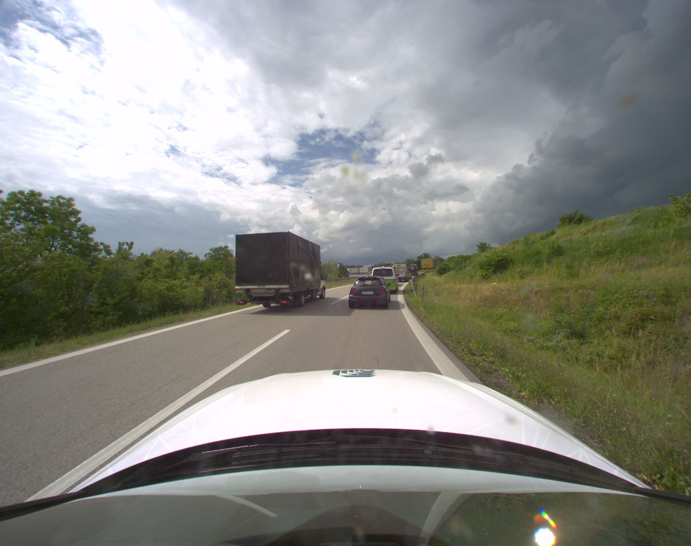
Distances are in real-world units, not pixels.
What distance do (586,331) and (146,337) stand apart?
1050cm

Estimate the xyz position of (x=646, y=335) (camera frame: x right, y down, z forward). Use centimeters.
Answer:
(590, 127, 516)

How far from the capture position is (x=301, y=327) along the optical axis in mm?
7495

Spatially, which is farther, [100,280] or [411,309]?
[100,280]

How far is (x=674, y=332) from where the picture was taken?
4899mm

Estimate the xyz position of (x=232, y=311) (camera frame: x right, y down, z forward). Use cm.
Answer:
(-517, 171, 1130)

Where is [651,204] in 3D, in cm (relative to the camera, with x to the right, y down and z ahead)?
(2441, -534, 2095)

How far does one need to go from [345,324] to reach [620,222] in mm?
26167

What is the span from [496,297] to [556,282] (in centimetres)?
237

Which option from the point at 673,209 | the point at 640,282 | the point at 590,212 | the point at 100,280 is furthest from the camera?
the point at 590,212

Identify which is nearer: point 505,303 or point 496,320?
point 496,320

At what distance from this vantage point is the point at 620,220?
69.7 ft

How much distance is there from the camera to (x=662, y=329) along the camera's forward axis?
196 inches

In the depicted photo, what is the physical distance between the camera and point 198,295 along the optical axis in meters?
16.0

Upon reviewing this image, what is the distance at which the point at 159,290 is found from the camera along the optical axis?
1384cm

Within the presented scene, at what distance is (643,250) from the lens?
39.5ft

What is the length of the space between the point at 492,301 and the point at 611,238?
1056 cm

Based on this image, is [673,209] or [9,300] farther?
[673,209]

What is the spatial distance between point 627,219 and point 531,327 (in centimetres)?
2257

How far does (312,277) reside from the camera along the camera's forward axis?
1327 cm

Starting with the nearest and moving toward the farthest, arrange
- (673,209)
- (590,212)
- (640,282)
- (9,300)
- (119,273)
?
1. (640,282)
2. (9,300)
3. (119,273)
4. (673,209)
5. (590,212)

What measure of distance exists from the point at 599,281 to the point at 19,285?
61.5 ft

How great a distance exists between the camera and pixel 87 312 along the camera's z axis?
1241 centimetres
